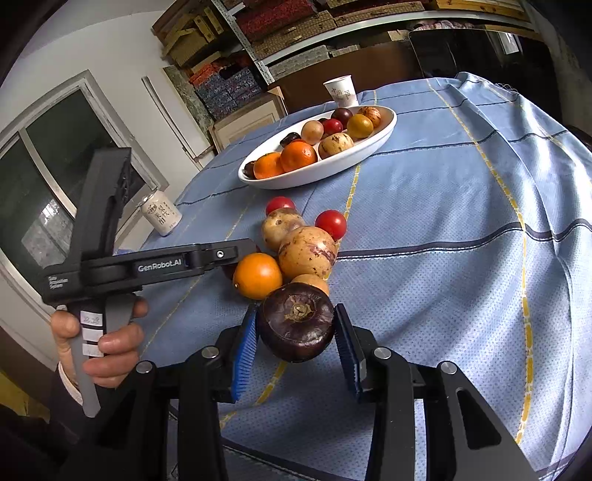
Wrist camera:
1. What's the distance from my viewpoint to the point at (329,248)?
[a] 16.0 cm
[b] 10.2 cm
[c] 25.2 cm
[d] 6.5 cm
[a] 16.0 cm
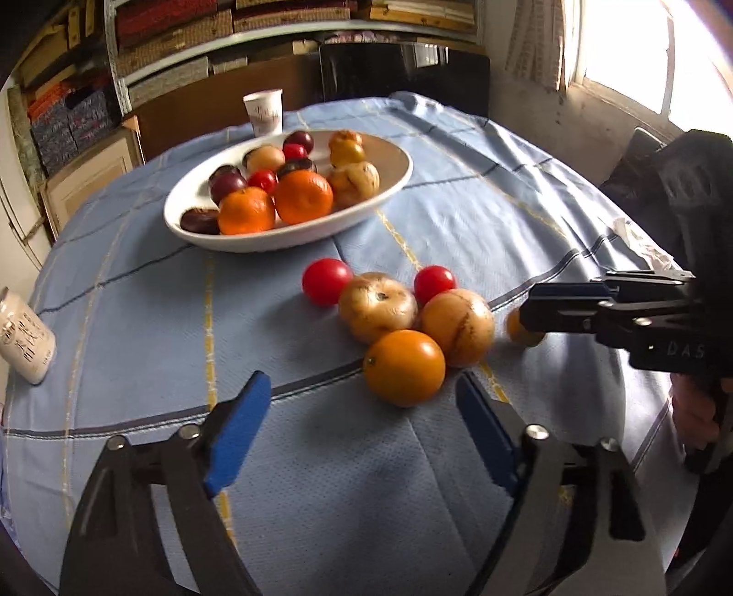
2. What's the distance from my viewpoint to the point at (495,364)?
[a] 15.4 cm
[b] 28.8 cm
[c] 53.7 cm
[a] 15.4 cm
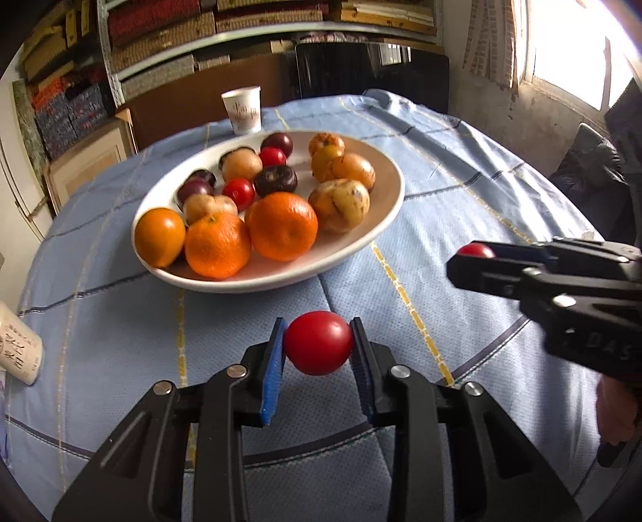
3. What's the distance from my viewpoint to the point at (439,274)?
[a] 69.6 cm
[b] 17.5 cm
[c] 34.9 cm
[b] 17.5 cm
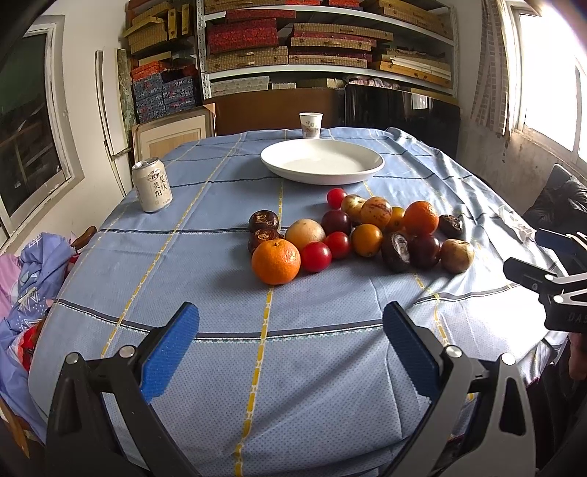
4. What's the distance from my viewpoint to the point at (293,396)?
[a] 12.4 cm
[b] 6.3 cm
[a] 12.4 cm
